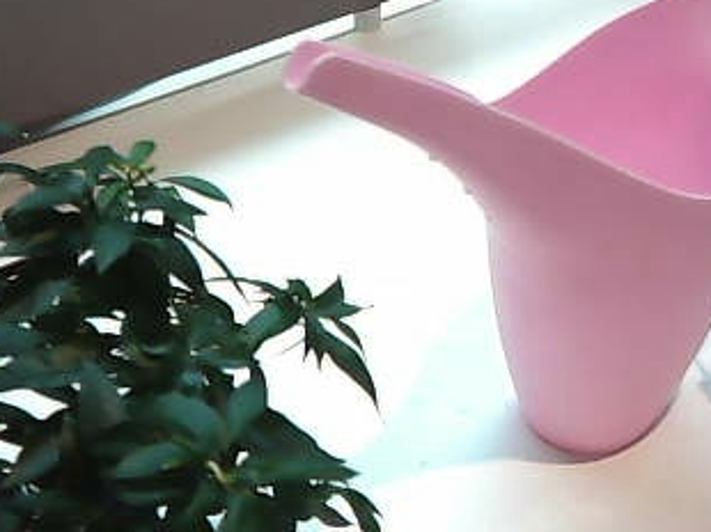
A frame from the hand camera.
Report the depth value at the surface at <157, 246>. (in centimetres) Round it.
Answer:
27 cm from the camera.
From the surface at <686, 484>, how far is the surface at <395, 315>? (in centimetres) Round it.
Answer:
Looks like 20 cm.
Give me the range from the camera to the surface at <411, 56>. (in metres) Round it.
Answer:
Maybe 0.88 m.
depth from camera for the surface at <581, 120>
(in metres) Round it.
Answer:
0.51 m.
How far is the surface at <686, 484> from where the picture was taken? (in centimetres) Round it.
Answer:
Depth: 54 cm.
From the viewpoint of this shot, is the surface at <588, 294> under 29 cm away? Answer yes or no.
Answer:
No.
